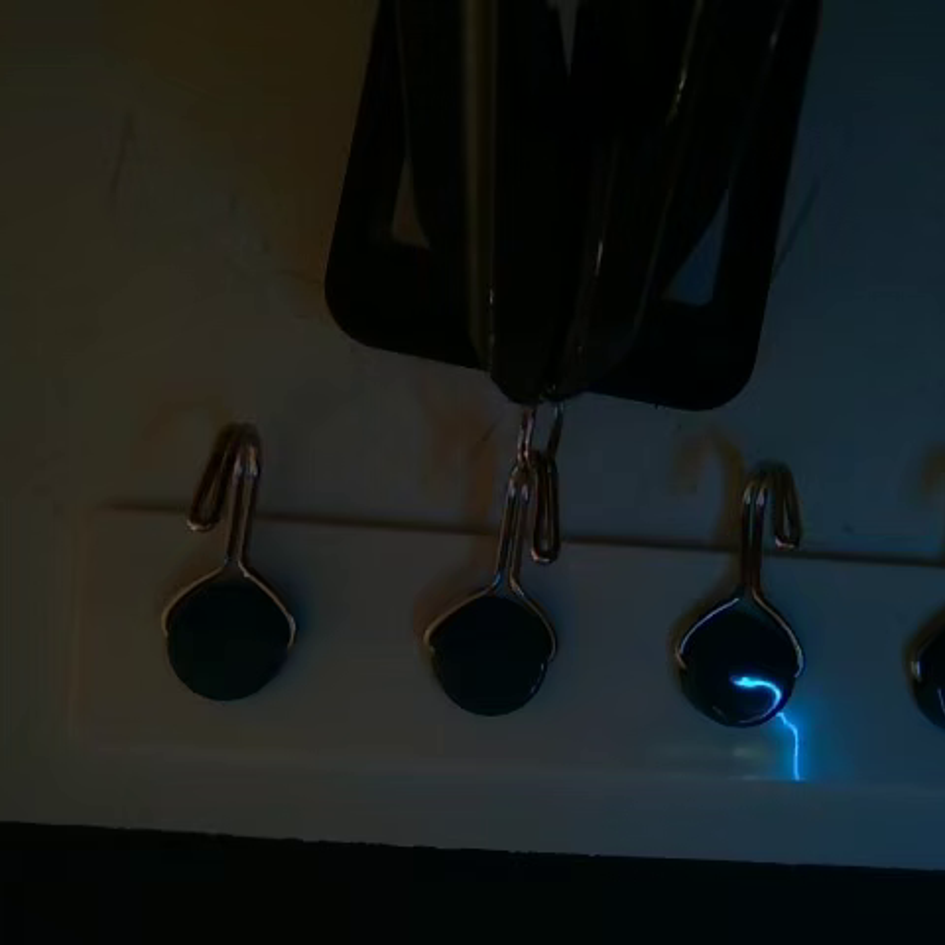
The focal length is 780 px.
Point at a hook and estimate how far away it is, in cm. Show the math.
Position in the image: (772, 483)
Endpoints: (741, 528), (802, 528)
Apparent size = 802 - 741 = 61 px
Physical size ≈ 1.0 cm
Depth = focal length * physical size / apparent size = 780 * 1.0 / 61 = 12.8 cm
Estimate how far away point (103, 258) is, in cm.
12.3
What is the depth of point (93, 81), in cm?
12.2
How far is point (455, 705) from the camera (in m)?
0.132
